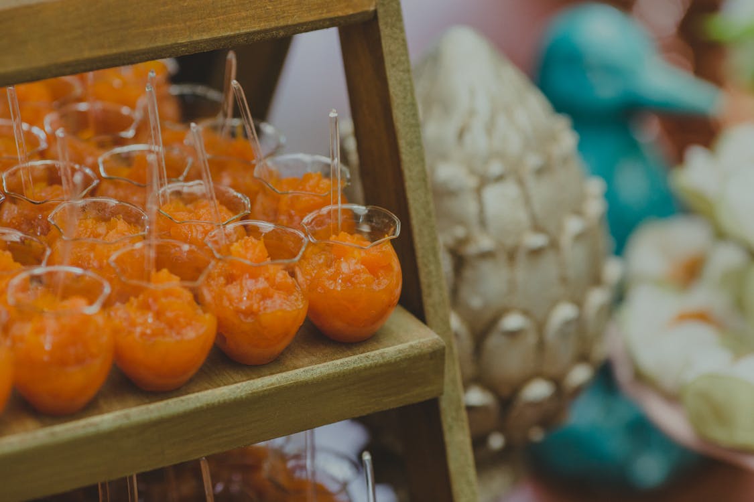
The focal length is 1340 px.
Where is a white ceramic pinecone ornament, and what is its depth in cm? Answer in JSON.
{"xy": [514, 237], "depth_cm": 70.6}
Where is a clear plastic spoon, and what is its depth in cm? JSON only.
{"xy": [336, 165], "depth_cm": 54.7}
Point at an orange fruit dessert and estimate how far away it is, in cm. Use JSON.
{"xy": [253, 304], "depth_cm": 51.4}
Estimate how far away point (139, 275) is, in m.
0.52
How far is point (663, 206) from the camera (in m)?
0.88
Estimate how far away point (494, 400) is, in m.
0.72
